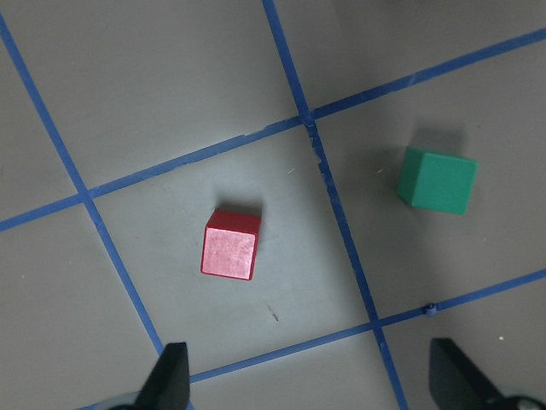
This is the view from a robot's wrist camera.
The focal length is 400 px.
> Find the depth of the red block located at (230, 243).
14.1 inches.
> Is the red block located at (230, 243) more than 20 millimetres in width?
Yes.
